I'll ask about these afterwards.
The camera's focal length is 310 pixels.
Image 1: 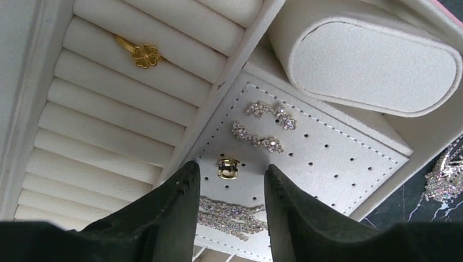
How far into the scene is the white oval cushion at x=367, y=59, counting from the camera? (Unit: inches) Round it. 4 inches
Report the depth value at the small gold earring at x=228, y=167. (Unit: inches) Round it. 6 inches
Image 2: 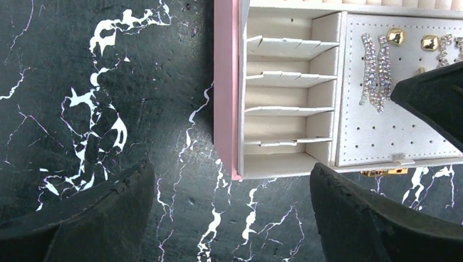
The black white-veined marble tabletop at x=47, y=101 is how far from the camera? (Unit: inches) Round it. 9 inches
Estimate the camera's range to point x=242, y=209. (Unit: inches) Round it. 11 inches
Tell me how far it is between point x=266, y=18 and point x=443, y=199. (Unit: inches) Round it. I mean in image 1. 11 inches
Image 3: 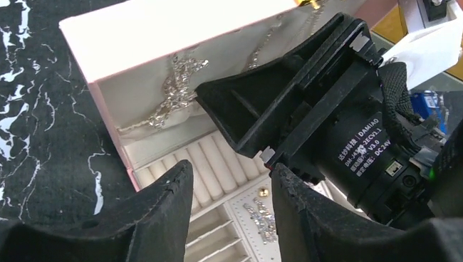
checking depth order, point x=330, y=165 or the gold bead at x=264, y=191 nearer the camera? point x=330, y=165
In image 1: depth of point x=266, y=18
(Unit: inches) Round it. 4 inches
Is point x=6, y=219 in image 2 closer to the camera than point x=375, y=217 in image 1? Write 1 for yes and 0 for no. 1
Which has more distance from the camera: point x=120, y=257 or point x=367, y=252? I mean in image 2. point x=120, y=257
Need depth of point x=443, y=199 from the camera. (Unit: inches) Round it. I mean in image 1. 12 inches
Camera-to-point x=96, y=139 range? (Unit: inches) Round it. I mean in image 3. 13 inches
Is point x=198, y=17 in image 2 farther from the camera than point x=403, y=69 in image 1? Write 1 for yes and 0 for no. 1
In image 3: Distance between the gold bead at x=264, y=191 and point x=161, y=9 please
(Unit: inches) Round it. 9 inches
